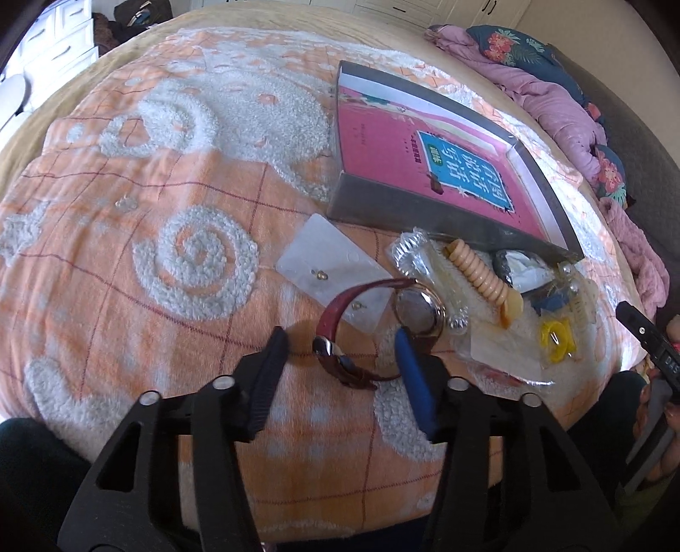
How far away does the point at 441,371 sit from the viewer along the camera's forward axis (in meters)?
0.083

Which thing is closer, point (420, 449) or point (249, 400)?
point (249, 400)

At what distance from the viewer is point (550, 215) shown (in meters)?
0.261

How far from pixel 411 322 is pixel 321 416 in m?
0.071

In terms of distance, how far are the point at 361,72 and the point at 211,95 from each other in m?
0.176

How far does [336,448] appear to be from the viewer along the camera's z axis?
0.106 metres

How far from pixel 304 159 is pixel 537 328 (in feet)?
0.794

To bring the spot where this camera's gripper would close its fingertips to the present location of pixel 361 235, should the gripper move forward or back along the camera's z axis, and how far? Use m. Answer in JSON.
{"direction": "forward", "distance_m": 0.031}

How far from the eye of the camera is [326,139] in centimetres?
20.8

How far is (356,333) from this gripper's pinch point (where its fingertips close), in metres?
0.009

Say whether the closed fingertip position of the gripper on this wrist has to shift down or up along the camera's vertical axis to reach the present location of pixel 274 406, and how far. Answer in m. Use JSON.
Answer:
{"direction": "down", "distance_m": 0.027}

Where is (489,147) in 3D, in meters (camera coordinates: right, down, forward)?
(0.226, -0.188, 0.318)

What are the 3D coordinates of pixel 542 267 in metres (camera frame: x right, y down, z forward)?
(0.179, -0.003, 0.180)

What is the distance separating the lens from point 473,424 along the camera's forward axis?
0.055 meters

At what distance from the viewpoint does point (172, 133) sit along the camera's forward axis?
0.163 metres

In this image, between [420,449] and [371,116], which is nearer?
[420,449]

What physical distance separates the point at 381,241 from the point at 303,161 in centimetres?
8.9

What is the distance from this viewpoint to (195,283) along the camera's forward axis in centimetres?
11.7

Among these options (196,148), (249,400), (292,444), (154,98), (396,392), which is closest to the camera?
(249,400)

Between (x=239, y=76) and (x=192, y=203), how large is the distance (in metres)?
0.218

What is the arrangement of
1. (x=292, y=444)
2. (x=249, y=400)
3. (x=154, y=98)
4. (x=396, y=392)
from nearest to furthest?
1. (x=249, y=400)
2. (x=292, y=444)
3. (x=396, y=392)
4. (x=154, y=98)

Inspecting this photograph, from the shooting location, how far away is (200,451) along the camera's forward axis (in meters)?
0.046

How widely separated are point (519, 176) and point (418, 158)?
21.7cm

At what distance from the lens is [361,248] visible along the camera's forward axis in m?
0.157

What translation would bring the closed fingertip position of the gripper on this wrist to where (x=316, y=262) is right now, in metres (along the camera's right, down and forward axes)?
(-0.011, -0.039, 0.001)

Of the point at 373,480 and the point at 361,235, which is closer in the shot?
the point at 373,480

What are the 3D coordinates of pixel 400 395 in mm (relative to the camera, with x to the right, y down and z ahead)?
(31, 65, 124)
